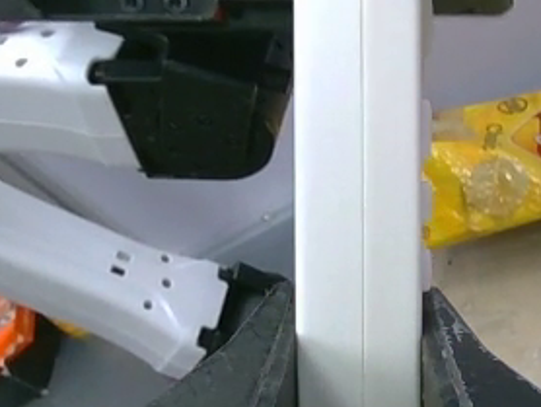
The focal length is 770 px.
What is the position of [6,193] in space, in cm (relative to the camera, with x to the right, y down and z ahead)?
(-14.9, -0.5, 45.9)

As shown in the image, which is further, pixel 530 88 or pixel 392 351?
pixel 530 88

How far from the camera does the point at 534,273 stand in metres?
0.53

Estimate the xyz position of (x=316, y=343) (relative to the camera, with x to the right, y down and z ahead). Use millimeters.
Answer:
(7, 20, 112)

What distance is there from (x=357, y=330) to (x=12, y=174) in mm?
703

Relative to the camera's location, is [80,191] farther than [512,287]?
Yes

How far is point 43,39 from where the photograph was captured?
0.33 metres

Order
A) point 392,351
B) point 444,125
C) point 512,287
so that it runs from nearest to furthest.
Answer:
1. point 392,351
2. point 512,287
3. point 444,125

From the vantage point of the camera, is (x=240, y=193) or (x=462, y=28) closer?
(x=462, y=28)

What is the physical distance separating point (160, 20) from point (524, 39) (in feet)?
1.77

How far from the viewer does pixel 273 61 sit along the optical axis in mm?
301

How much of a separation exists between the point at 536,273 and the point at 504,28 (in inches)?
9.21

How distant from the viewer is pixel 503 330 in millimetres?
520

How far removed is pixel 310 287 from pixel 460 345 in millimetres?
23

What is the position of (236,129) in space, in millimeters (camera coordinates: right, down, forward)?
(-12, -29, 305)

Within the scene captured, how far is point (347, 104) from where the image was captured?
11.1 cm

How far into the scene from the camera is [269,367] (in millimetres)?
100

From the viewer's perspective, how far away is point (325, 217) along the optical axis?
0.367 feet

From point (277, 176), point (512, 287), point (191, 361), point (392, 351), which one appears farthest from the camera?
point (277, 176)

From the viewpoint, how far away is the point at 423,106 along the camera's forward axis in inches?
4.47

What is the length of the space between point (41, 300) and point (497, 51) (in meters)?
0.43

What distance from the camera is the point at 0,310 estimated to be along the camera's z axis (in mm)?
876

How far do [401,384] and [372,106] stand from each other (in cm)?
4.1
